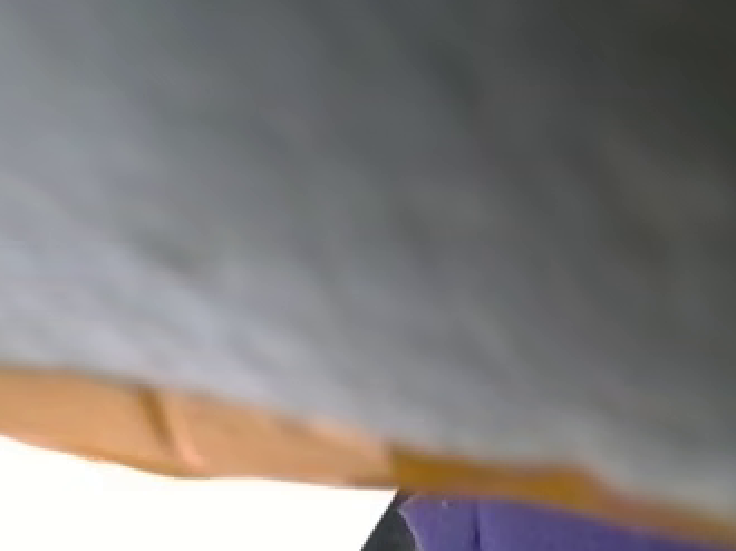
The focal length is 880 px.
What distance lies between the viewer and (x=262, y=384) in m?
0.062

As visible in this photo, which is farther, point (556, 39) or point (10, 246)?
point (10, 246)

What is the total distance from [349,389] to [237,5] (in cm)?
2.4

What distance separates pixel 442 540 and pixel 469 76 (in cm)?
2.8

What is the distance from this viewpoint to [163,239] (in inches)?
2.30

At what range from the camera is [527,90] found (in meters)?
0.048

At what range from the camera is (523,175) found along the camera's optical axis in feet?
0.162

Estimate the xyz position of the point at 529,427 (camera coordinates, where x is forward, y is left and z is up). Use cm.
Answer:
(5.5, -1.0, -1.0)

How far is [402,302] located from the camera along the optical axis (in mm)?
54

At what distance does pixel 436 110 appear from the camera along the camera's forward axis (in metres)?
0.050

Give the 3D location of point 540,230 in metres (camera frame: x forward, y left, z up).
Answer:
(0.050, -0.010, 0.003)

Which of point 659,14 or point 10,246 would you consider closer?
point 659,14

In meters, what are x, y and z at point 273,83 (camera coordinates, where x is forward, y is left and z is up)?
(0.052, 0.005, 0.011)

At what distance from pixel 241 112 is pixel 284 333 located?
1.4 cm

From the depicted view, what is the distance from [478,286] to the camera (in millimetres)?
52

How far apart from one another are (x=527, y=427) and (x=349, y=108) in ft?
0.073

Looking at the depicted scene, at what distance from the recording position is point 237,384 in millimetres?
63

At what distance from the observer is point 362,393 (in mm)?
58

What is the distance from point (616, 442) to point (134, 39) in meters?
0.037
